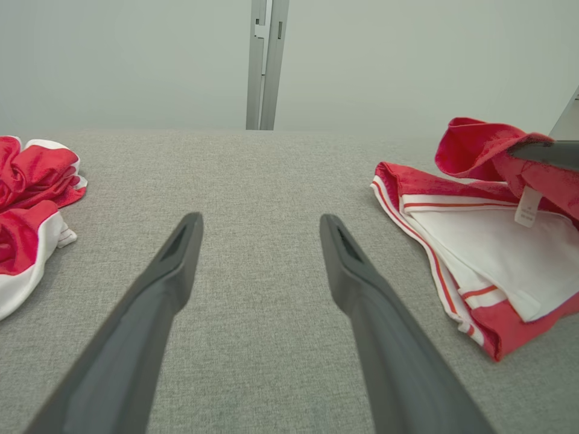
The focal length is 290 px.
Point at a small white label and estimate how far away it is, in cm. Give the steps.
Position in the image: (527, 208)
Edges: (522, 225), (534, 190)
Size in pixels = sqrt((534 - 522)**2 + (225 - 190)**2) = 37 px
True size ~ 3.1 cm
Distance from the camera = focal length * true size / size in pixels = 290 * 3.1 / 37 = 24.3 cm
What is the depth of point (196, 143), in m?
0.40
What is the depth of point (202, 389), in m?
0.17
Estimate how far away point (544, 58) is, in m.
0.77
